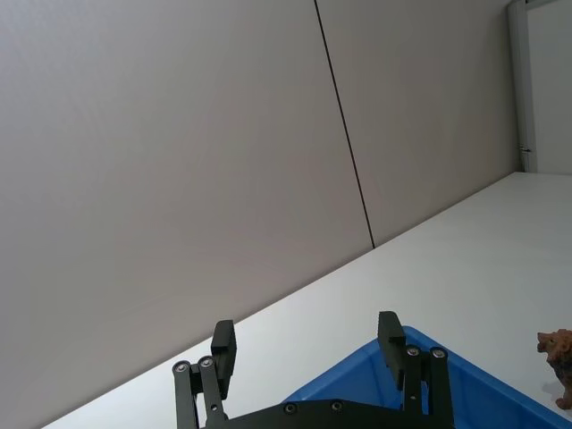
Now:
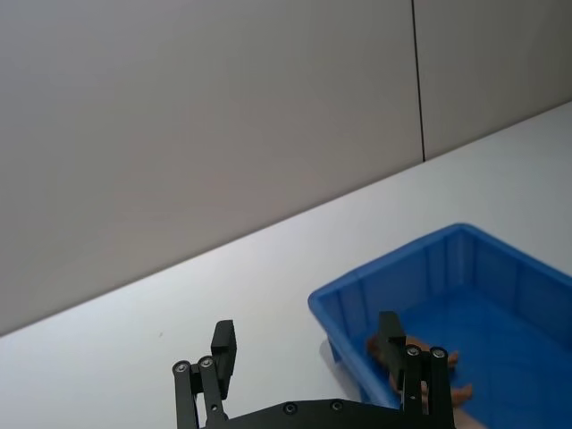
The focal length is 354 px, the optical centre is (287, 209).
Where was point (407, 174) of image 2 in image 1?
[357, 264]
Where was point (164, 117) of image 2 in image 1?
[104, 233]
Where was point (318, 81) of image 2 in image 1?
[260, 185]
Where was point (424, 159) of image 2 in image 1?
[374, 246]
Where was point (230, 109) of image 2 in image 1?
[172, 219]
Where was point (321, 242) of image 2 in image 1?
[273, 349]
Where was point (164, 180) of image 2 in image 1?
[105, 297]
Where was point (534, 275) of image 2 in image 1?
[473, 386]
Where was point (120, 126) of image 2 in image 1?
[55, 247]
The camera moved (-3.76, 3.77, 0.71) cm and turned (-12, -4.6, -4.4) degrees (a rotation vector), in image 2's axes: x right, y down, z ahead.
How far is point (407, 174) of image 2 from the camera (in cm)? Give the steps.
In image 1: (357, 264)
Lens distortion: small
Without the rotation = (357, 264) rotated by (12, 4.6, 4.4) degrees = (384, 196)
Parallax in x = 384 - 407 = -23 px
Pixels from centre = 384 - 287 = 97 px
Depth = (focal length * move right - pixels from centre * move ahead) / parallax = (354 * (-3.76) - 97 * 0.71) / (-23) = (-1331.04 - 68.87) / (-23) = -1399.91 / (-23) = 60.9 cm
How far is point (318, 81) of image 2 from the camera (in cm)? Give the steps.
In image 1: (260, 185)
Lens distortion: small
Without the rotation = (260, 185) rotated by (12, 4.6, 4.4) degrees = (293, 108)
Parallax in y = 108 - 81 = 27 px
Pixels from centre = 108 - 209 = -101 px
Depth = (focal length * move down - pixels from centre * move ahead) / parallax = (354 * 3.77 - (-101) * 0.71) / 27 = (1334.58 - (-71.71)) / 27 = 1406.29 / 27 = 52.1 cm
